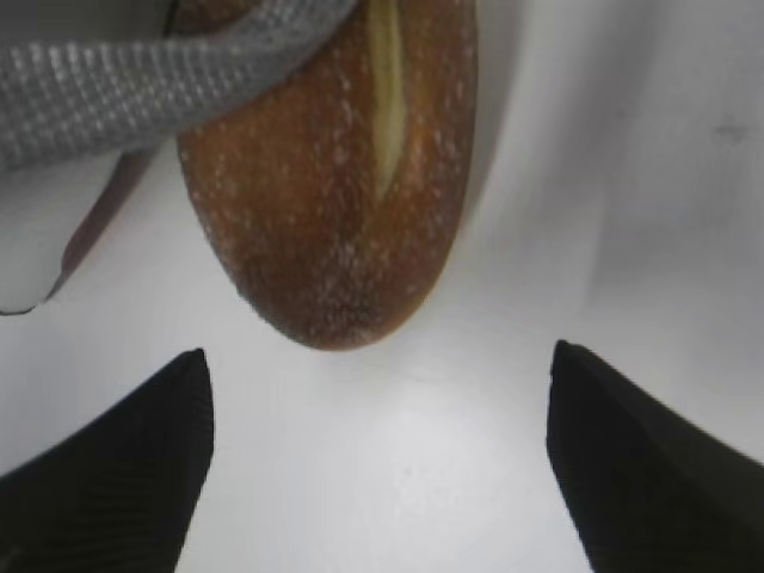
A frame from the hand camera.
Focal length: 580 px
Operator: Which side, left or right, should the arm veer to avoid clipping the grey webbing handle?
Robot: right
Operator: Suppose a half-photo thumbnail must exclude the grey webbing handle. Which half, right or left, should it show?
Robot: right
